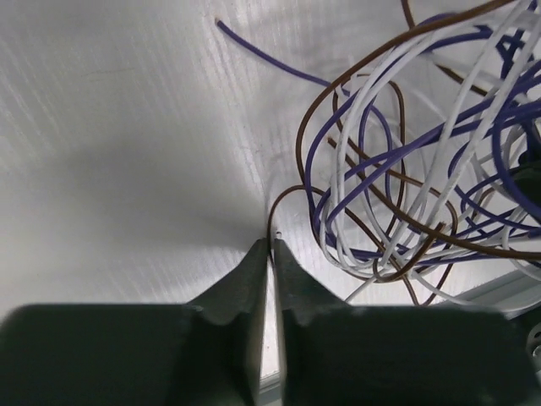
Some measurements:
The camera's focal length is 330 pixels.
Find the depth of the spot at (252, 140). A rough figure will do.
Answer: ~0.13 meters.
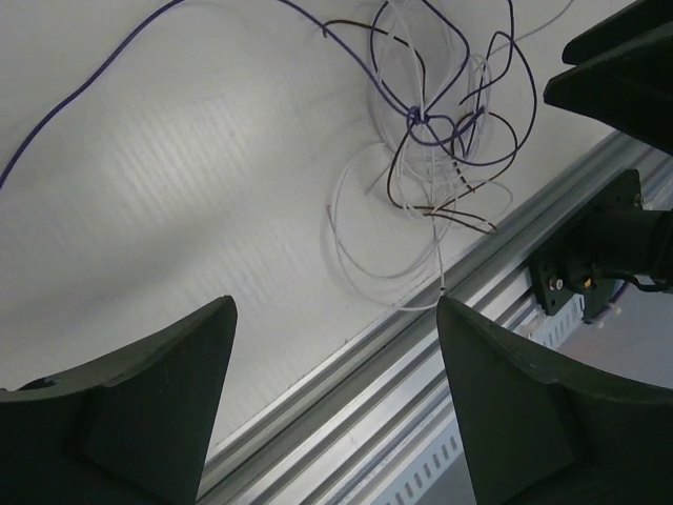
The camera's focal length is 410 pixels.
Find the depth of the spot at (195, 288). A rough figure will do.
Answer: ~0.22 meters.
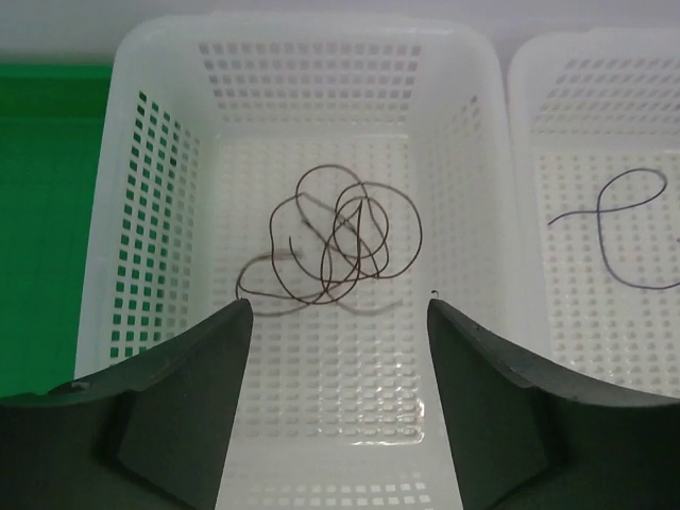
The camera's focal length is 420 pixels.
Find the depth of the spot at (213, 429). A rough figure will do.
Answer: ~0.10 meters.
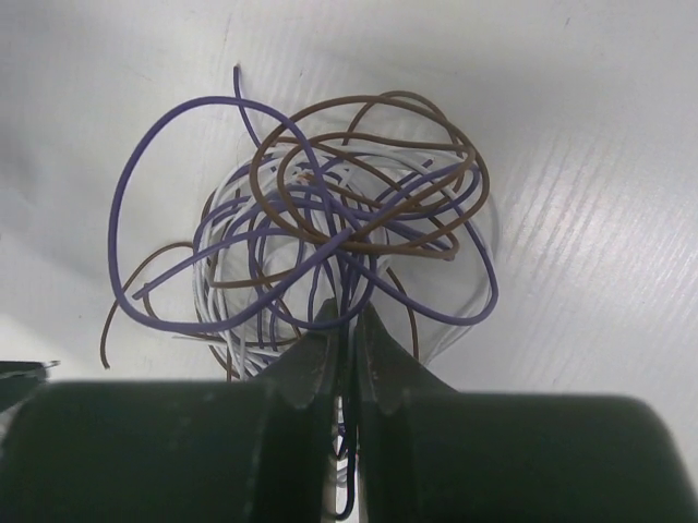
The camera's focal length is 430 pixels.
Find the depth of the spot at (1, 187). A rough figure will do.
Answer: ~0.21 meters.
